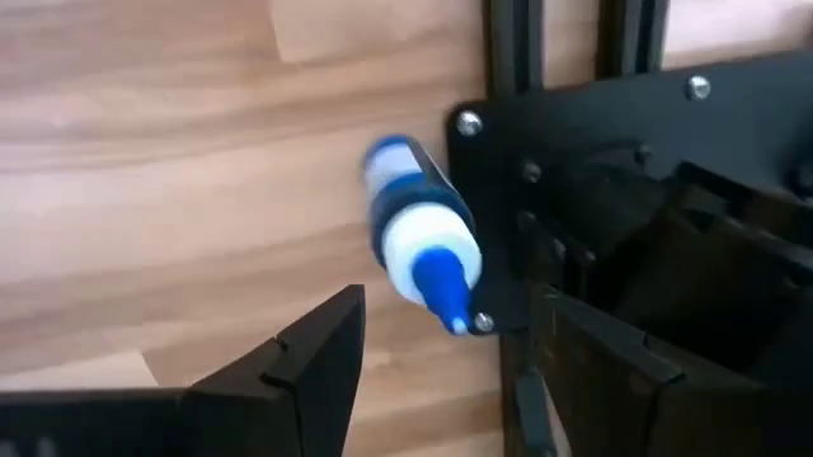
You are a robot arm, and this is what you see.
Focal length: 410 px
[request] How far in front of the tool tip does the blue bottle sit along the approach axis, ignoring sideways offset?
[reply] I'd say 0.7 inches.
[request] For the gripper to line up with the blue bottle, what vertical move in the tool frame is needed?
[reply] Shift 0.6 inches up to line up.
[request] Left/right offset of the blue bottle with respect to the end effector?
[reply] From here, 0.3 inches left.
